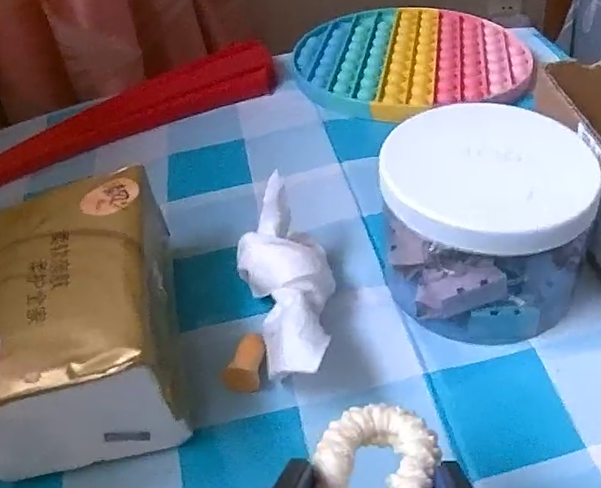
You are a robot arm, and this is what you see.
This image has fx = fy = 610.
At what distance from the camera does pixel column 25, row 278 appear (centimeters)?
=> approximately 25.6cm
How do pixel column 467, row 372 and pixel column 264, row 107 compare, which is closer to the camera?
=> pixel column 467, row 372
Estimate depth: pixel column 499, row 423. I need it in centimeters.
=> approximately 24.1cm
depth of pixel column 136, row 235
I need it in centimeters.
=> approximately 27.0cm
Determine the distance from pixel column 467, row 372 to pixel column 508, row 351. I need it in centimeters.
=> approximately 2.4cm
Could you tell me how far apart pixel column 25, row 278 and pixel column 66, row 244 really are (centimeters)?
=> approximately 2.5cm
